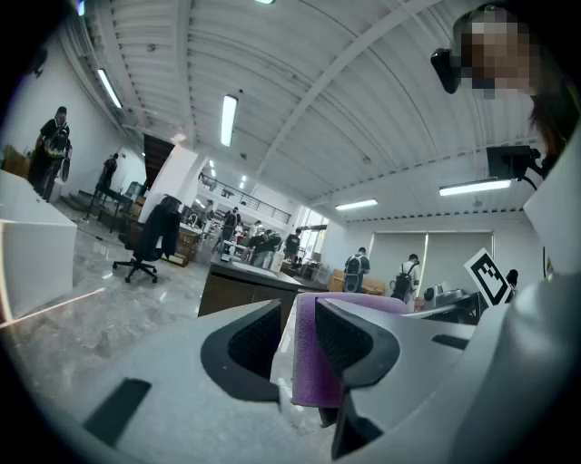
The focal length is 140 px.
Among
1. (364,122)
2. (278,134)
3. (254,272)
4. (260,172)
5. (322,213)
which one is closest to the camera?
(254,272)

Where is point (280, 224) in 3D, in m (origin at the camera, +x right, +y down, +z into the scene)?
(-0.565, -0.322, 5.265)

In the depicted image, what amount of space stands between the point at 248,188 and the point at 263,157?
2284mm

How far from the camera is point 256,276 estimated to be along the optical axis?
3.411 feet

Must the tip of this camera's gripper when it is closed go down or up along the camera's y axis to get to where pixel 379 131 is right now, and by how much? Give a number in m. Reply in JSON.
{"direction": "up", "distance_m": 1.461}

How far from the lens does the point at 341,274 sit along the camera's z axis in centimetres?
450.5

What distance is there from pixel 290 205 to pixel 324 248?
7.556 feet

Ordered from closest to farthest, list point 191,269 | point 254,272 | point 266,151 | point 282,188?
point 254,272, point 191,269, point 266,151, point 282,188

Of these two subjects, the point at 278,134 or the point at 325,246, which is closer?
the point at 278,134

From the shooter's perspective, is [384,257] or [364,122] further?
[384,257]

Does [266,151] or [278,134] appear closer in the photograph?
[278,134]

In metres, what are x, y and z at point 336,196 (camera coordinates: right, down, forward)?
(1.065, -0.958, 3.463)

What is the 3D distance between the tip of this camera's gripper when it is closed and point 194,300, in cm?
207.3

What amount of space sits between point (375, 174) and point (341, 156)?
76.5cm

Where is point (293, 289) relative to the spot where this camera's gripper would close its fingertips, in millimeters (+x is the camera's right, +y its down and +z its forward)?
(-26, 471, 1099)

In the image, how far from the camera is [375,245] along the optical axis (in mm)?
4152

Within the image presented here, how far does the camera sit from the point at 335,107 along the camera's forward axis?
1378 mm

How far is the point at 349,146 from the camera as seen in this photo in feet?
6.380

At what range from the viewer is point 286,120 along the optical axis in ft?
5.912

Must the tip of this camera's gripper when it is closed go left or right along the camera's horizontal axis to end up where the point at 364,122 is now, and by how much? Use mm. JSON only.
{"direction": "right", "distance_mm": 917}

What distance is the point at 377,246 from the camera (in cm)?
408.3

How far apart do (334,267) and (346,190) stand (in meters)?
2.986

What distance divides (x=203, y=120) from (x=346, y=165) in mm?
3069

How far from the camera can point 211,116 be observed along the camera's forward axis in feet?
6.348

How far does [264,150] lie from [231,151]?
1.029 meters

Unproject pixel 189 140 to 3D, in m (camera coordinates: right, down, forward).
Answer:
(-2.650, -2.318, 2.533)

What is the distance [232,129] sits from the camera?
1.850 m
